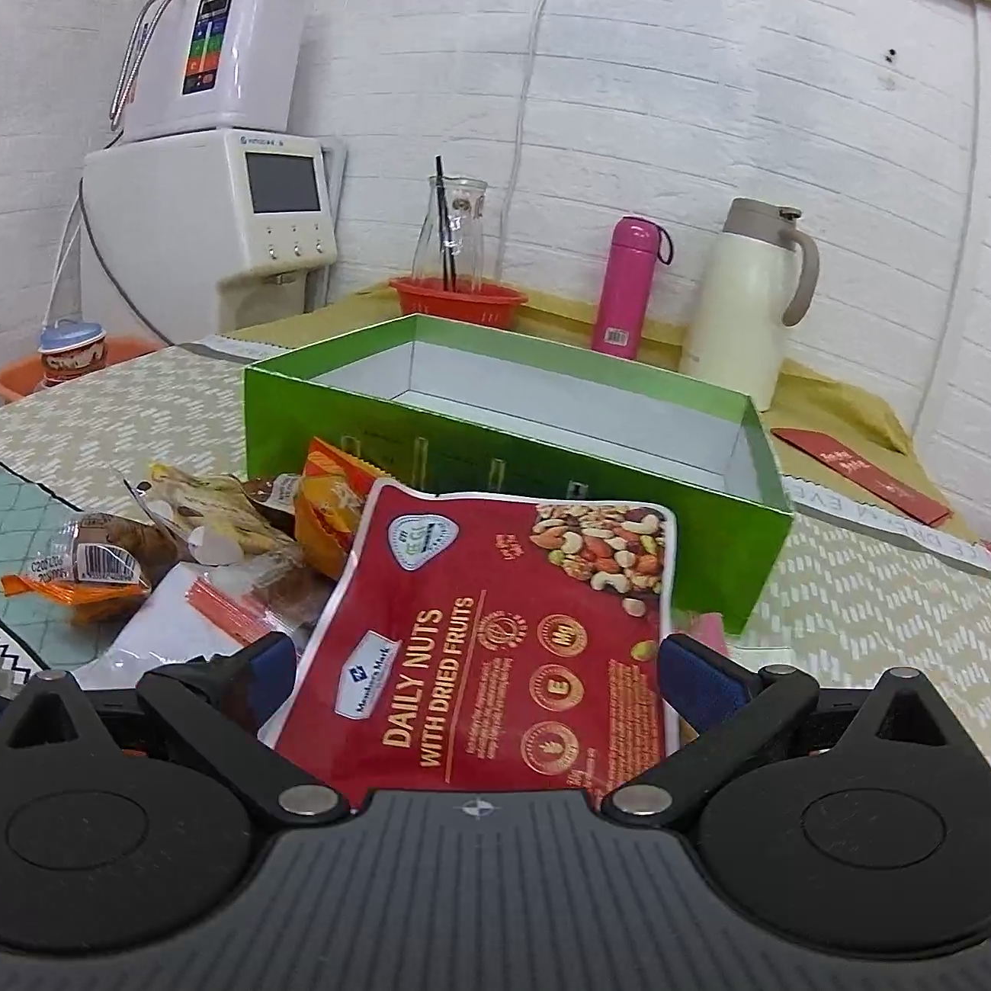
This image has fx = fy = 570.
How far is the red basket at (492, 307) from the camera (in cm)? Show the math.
Physical span ≈ 15.2 cm
Opposite edges: (396, 291), (515, 309)
Span in the image = √((515 - 396)² + (309 - 291)²) = 120 px
Distance = focal length · physical span / span in the image = 570 · 15.2 / 120 = 72.2 cm
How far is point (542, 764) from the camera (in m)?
0.136
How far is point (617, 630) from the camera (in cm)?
16.9
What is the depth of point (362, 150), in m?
0.789
